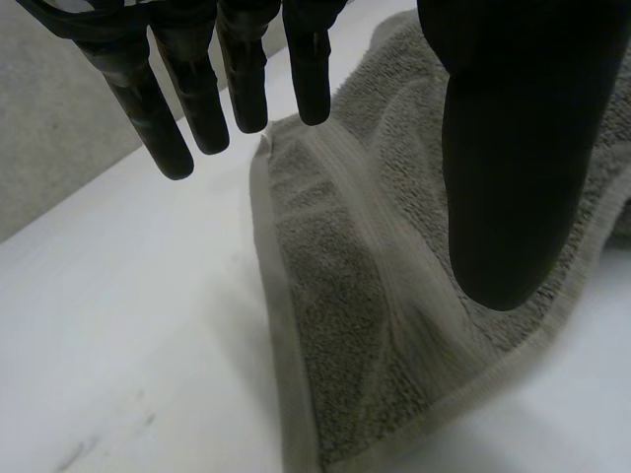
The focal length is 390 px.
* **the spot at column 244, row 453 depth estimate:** 32 cm
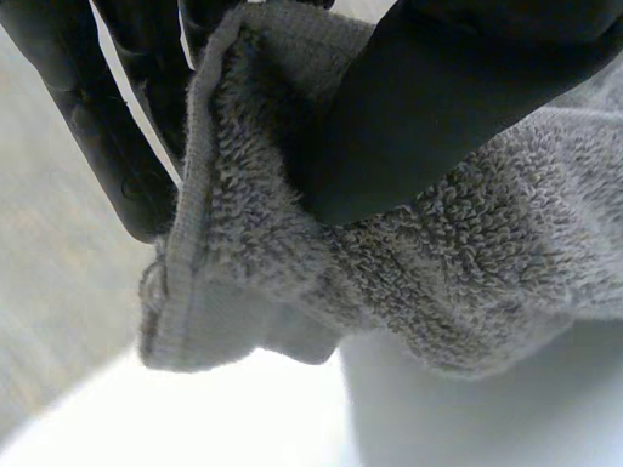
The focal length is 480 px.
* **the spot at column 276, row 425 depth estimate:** 44 cm
